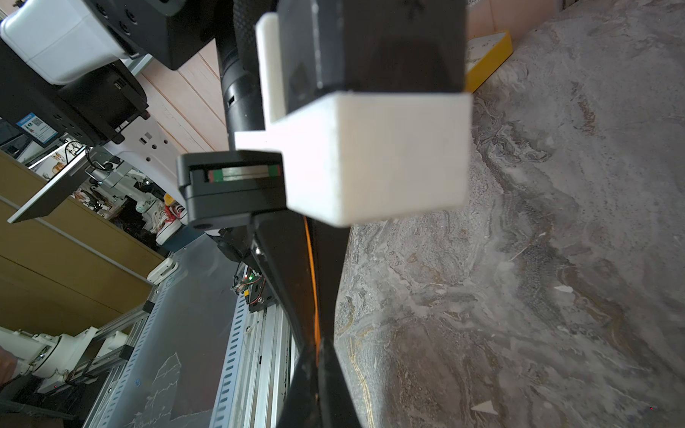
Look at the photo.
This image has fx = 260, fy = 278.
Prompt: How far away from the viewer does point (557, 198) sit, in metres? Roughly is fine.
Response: about 0.33 m

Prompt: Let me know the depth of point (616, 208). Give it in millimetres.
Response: about 296 mm

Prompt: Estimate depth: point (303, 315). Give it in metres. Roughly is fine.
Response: about 0.11 m

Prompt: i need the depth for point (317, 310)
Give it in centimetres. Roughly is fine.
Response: about 11 cm

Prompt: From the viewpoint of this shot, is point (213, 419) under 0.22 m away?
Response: no

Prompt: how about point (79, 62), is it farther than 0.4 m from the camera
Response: no

